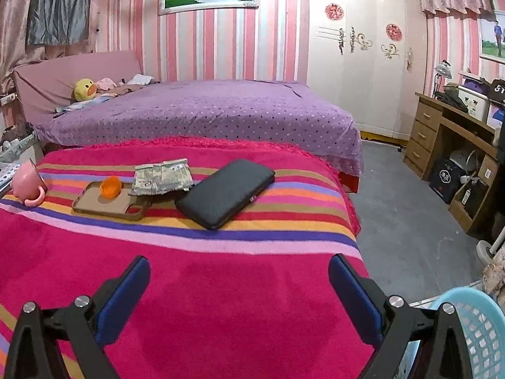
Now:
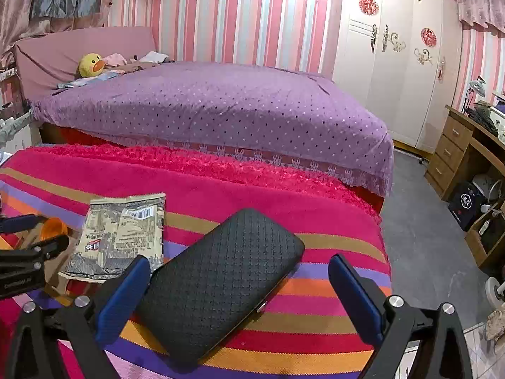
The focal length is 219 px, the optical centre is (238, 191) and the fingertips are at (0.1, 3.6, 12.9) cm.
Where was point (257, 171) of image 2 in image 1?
[243, 144]
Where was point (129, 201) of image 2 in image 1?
[164, 164]
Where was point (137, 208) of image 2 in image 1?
[170, 166]
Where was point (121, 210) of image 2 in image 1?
[160, 167]
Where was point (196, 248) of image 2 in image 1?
[211, 176]
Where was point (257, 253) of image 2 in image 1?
[247, 175]
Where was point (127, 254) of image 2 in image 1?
[171, 182]
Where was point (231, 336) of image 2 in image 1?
[237, 214]
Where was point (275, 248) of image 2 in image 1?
[257, 173]
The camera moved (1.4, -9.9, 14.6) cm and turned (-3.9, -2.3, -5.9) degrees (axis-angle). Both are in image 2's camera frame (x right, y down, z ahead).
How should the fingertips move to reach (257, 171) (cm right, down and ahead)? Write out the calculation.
In image 1: (243, 144)
Lens distortion: small
Without the rotation = (243, 144) rotated by (3.9, 2.3, 5.9) degrees = (258, 129)
Shift in y = 129 - 171 = -42 px
Pixels from centre = 129 - 191 = -62 px
Depth = (focal length * move down - pixels from centre * move ahead) / shift = (219 * (-9.9) - (-62) * 14.6) / (-42) = (-2168.1 - (-905.2)) / (-42) = -1262.9 / (-42) = 30.1 cm
Right of the camera = (x - centre x) * depth / focal length = (257 - 238) * 30.1 / 219 = 2.6 cm
Down from the camera = (y - centre y) * depth / focal length = (171 - 191) * 30.1 / 219 = -2.7 cm
Offset = (right, down, depth) - fingertips = (2.6, -2.7, 30.1) - (0.1, 3.6, 12.9) = (2.5, -6.3, 17.2) cm
If I closed now, would that point be between the fingertips? no
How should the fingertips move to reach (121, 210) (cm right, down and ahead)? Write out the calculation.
In image 1: (160, 167)
Lens distortion: too large to triangulate
Estimated depth ≈ 21.3 cm
Right of the camera ≈ -12.6 cm
Down from the camera ≈ 2.0 cm
Offset = (right, down, depth) - fingertips = (-12.6, 2.0, 21.3) - (0.1, 3.6, 12.9) = (-12.7, -1.6, 8.4) cm
If I closed now, would that point be between the fingertips? no
